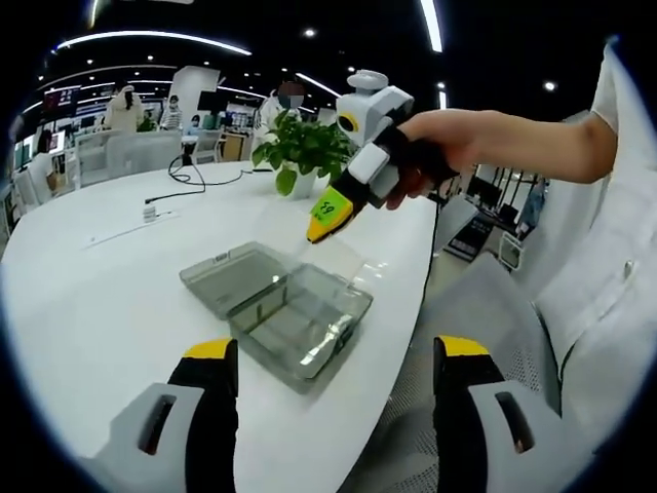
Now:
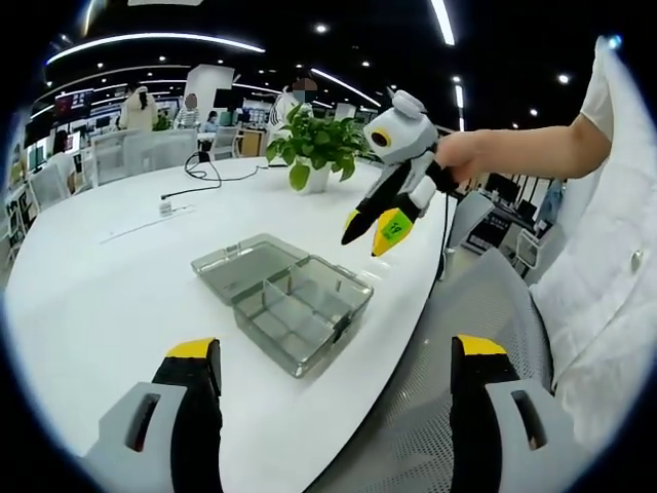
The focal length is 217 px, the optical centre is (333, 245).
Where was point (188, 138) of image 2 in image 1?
[171, 140]
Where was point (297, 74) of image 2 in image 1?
[282, 78]
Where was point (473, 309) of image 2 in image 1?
[470, 315]
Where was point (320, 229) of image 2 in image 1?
hidden
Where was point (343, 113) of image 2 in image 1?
[325, 118]
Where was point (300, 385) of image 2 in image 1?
[305, 401]
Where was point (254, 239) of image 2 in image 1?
[243, 248]
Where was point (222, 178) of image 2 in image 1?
[206, 182]
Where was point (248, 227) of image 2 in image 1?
[236, 234]
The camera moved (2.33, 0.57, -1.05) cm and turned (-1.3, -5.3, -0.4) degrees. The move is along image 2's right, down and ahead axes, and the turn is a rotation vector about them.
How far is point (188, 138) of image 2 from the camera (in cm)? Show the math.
Match in image 1: (171, 140)
Lens distortion: too large to triangulate
Depth: about 88.1 cm
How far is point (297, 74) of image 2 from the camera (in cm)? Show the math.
Match in image 1: (282, 78)
Lens distortion: too large to triangulate
Depth: about 405.7 cm
